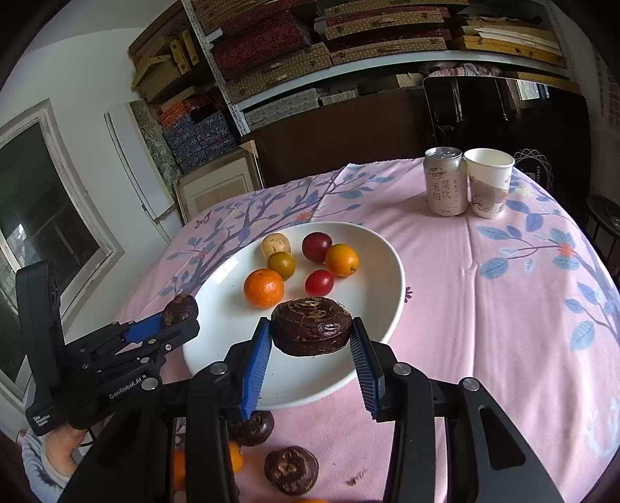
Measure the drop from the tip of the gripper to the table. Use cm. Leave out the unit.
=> 9.2
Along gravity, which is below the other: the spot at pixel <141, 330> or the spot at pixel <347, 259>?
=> spot at pixel <347, 259>
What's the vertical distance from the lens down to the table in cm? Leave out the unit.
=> 19.8
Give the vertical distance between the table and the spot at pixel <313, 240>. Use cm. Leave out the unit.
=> 3.7
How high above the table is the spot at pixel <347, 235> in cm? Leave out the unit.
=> 2.1
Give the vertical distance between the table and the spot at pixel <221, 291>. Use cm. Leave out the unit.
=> 1.6
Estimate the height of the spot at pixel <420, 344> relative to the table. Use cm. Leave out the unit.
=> 0.0
